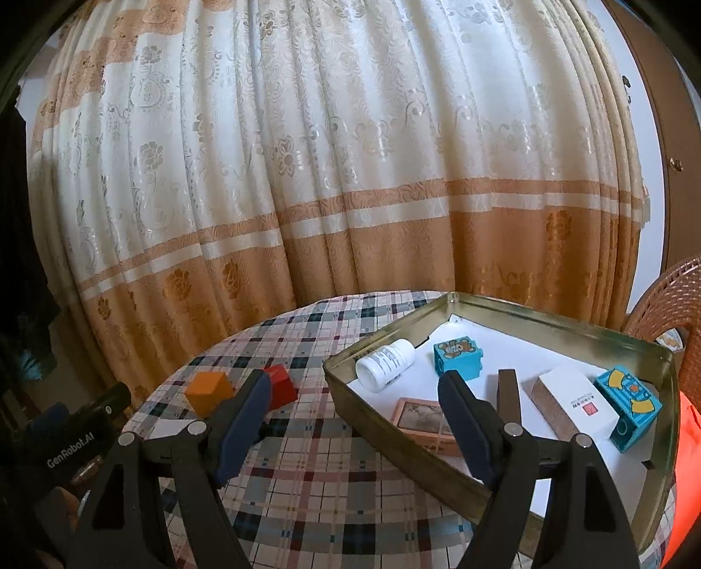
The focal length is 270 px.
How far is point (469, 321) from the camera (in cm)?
31.9
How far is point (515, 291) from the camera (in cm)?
57.3
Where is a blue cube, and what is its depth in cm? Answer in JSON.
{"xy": [461, 354], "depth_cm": 23.1}
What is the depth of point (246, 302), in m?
0.586
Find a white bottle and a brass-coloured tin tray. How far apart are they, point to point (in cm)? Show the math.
White bottle: pixel (378, 368), depth: about 23.8 cm
Brass-coloured tin tray: pixel (573, 338), depth: about 20.3 cm
Gap in the image plane: about 20.1 cm
Depth gap = 23.8 - 20.3 = 3.5 cm
Straight-line distance = sqrt(gap in the image plane^2 + depth gap^2) = sqrt(20.1^2 + 3.5^2) = 20.4 cm
